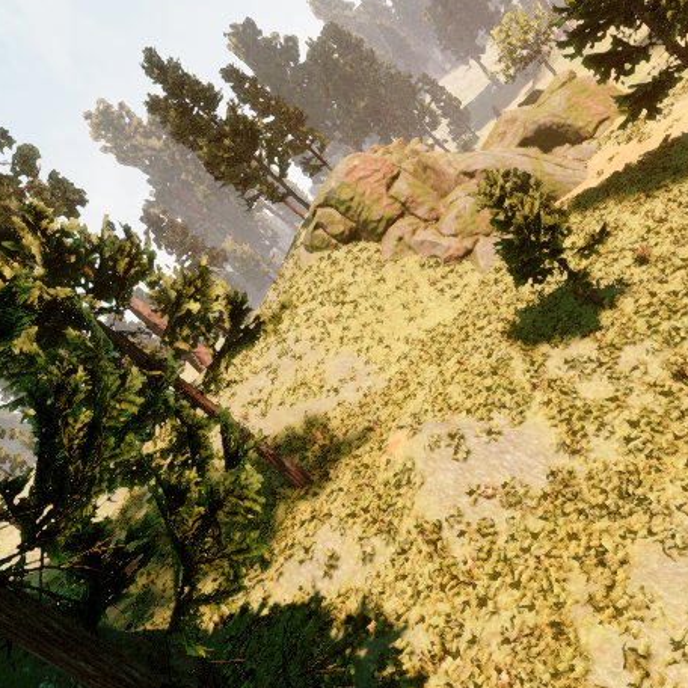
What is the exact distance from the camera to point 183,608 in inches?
273

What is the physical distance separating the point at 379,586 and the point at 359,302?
18793 mm

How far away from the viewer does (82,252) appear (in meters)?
17.5

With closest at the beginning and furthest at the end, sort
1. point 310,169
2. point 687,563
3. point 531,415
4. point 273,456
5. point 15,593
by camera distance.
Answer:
point 15,593
point 687,563
point 531,415
point 273,456
point 310,169

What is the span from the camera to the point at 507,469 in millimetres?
13767

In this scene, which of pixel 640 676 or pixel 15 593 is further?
pixel 640 676

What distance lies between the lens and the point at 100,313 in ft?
58.1

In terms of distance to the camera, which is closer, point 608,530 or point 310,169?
point 608,530

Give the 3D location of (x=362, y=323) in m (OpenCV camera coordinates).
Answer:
(1.20, -1.14, 28.67)

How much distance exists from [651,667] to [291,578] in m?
10.4

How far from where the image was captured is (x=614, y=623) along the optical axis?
27.4 feet

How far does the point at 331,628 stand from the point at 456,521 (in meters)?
4.46

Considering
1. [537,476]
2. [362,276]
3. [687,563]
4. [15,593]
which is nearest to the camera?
[15,593]

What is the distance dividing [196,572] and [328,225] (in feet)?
89.2

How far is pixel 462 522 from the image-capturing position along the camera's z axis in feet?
42.6

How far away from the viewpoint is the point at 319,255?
3256 centimetres

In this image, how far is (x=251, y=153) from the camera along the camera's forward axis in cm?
3893

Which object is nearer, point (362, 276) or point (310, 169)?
point (362, 276)

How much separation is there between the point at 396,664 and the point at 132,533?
255 inches

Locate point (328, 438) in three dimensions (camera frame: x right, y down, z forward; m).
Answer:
(-0.65, 4.25, 21.44)

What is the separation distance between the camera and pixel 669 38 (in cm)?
1779

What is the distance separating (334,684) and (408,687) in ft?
6.87

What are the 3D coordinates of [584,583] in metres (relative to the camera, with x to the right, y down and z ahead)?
(5.16, 5.13, 9.68)
